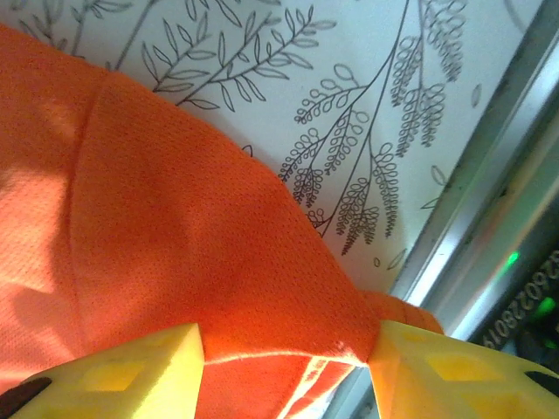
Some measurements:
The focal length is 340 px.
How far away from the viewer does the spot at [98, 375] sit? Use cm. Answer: 7 cm
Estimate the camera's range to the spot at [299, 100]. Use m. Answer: 0.08 m
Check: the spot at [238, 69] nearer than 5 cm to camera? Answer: no
